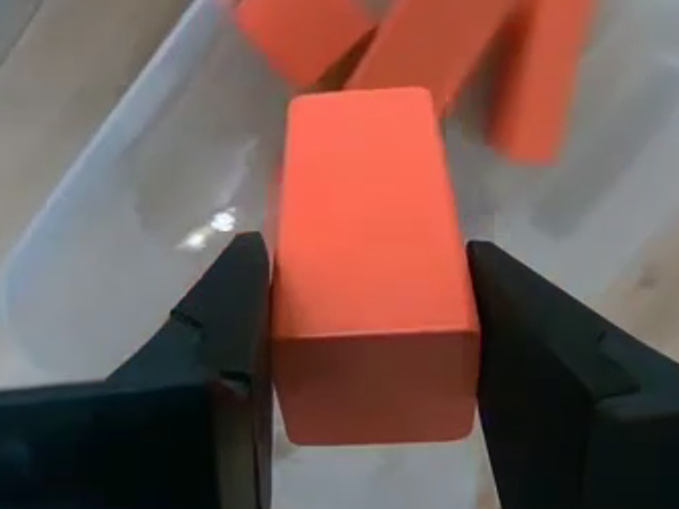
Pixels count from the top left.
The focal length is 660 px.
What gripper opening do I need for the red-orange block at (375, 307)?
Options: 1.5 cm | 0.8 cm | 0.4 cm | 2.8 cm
2.8 cm
